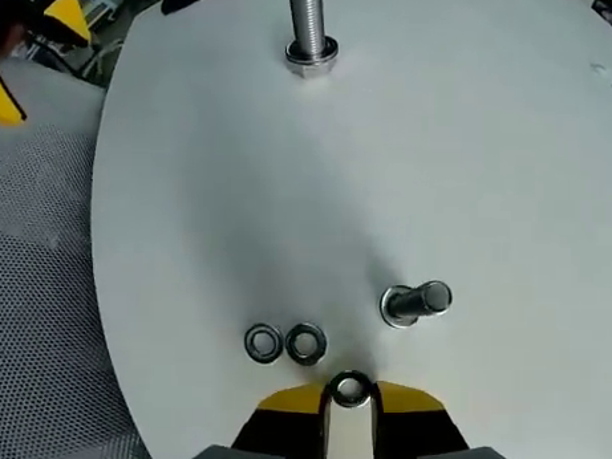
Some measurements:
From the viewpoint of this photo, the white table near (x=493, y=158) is 14.1 cm away.
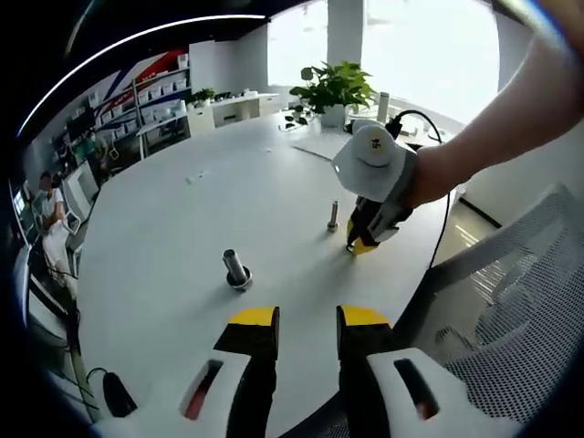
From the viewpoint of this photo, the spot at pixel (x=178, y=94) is 349.2 cm away.
